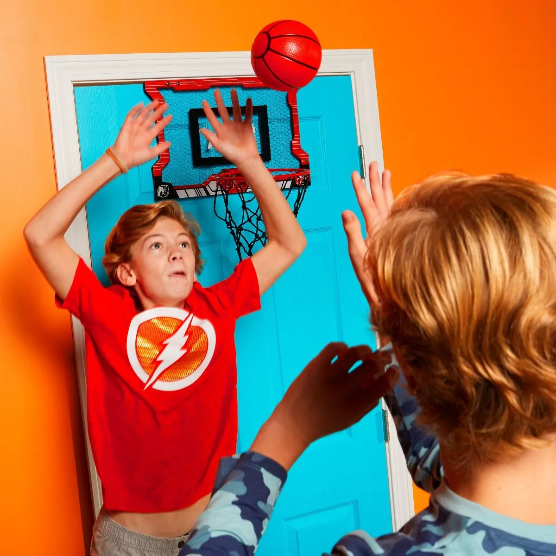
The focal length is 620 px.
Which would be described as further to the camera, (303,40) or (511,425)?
(303,40)

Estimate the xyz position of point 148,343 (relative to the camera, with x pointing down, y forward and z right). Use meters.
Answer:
(0.19, 1.80, -0.38)

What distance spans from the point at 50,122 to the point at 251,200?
722 mm

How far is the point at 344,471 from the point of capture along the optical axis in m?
2.41

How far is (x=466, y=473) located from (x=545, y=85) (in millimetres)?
2595

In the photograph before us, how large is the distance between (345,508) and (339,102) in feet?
5.21

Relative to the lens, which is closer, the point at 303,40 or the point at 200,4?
the point at 303,40

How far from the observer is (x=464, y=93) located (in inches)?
105

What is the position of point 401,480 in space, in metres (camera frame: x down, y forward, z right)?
(0.81, 2.47, 0.50)

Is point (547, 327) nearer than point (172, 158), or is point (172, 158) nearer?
point (547, 327)

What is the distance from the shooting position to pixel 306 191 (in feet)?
7.77

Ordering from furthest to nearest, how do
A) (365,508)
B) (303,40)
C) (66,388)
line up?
1. (365,508)
2. (66,388)
3. (303,40)

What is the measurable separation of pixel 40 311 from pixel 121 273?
35 cm

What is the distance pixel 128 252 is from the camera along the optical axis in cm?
187

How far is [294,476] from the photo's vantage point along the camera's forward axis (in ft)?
7.65

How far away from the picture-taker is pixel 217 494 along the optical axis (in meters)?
0.66

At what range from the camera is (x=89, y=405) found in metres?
1.80

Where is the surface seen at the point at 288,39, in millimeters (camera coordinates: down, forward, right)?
(-652, 1685, 29)

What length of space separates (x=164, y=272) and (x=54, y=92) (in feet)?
2.37

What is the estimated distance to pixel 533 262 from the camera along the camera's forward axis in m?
0.61

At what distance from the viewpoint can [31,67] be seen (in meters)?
1.99

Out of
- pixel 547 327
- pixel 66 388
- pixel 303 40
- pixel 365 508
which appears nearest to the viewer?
pixel 547 327

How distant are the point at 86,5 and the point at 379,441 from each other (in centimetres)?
192
